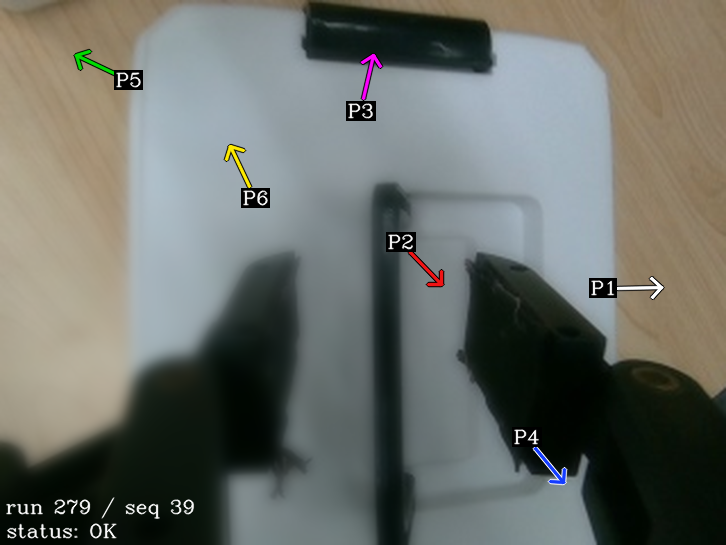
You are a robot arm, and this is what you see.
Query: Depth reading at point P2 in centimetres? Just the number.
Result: 18.1
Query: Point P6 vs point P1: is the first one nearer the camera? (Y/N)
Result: Y
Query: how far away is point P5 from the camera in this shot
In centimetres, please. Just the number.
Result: 16.8
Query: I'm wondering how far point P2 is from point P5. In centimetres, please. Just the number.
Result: 15.4
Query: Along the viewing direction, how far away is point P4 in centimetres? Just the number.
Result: 18.8
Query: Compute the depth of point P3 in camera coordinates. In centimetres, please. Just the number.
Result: 16.8
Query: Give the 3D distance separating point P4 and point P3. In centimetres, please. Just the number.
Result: 17.0
